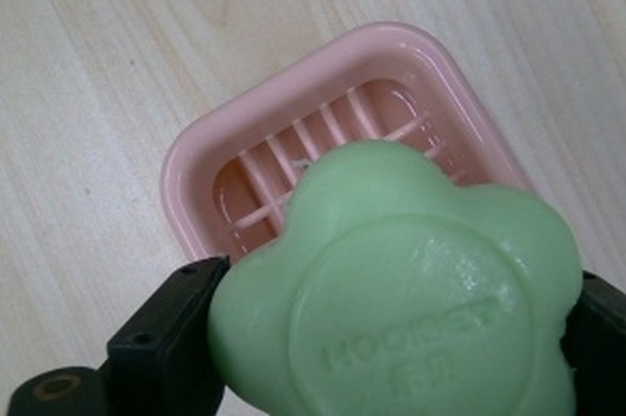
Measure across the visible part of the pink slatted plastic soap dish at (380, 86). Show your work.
Actual span: about 8.3 cm
Edge pixels: (163, 176), (478, 99)
Apparent span = sqrt((478 - 163)^2 + (176 - 99)^2) = 324 px
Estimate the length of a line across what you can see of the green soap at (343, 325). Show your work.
Actual span: about 5.8 cm
Edge pixels: (211, 325), (562, 325)
Apparent span = 562 - 211 = 351 px
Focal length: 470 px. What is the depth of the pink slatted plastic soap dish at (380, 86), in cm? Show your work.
Distance from the camera = focal length * actual span / apparent span = 470 * 8.3 / 324 = 12.0 cm
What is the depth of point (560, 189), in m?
0.15
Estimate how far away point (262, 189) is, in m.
0.14
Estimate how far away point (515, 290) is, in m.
0.07
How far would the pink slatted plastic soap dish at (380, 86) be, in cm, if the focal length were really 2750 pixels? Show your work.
Distance from the camera = focal length * actual span / apparent span = 2750 * 8.3 / 324 = 70.4 cm
